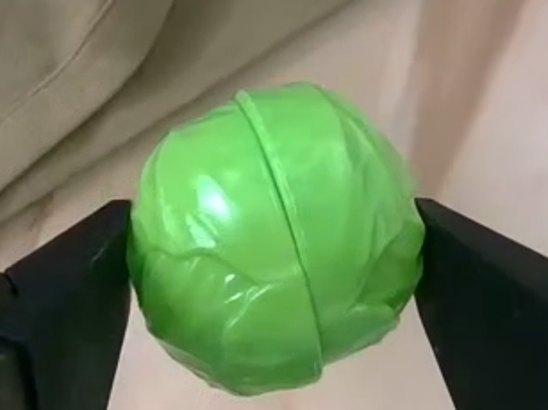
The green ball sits 9 cm from the camera.
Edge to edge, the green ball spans 5 cm.
